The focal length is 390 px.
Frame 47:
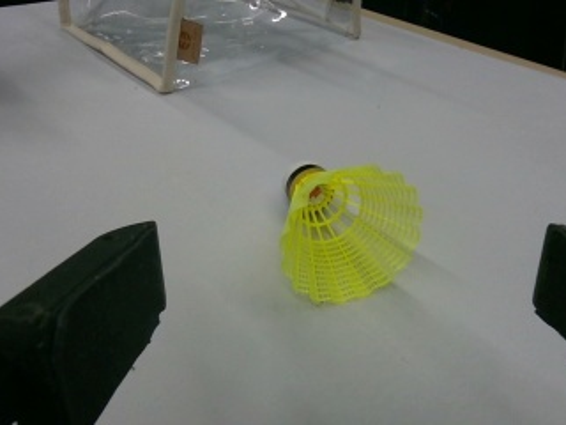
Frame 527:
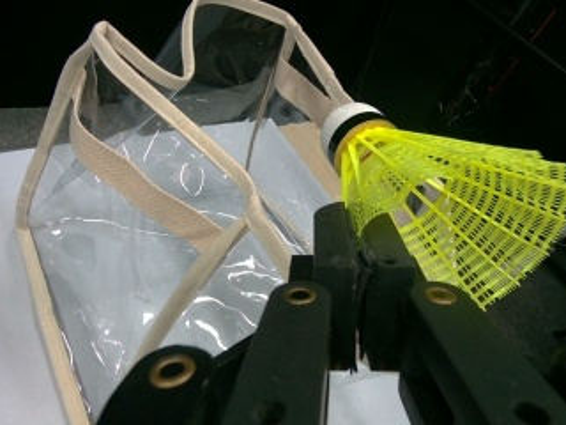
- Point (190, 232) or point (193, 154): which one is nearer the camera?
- Point (190, 232), I think.
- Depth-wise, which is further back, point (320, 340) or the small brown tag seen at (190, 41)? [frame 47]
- I think the small brown tag seen at (190, 41).
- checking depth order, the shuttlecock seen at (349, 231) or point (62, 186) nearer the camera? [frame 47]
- Going with the shuttlecock seen at (349, 231).
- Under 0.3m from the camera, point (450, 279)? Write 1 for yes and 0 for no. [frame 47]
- 1
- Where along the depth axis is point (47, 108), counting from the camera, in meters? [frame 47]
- That's 0.302m.
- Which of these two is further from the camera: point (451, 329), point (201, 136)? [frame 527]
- The more distant is point (201, 136).
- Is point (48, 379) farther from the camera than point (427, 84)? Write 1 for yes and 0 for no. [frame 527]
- 0
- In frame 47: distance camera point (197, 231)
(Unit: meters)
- Point (197, 231) sits about 0.207m away.
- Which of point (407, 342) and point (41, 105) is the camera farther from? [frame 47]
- Point (41, 105) is the farther one.
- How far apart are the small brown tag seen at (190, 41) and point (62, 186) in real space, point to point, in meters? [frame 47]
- Straight line: 0.153m.
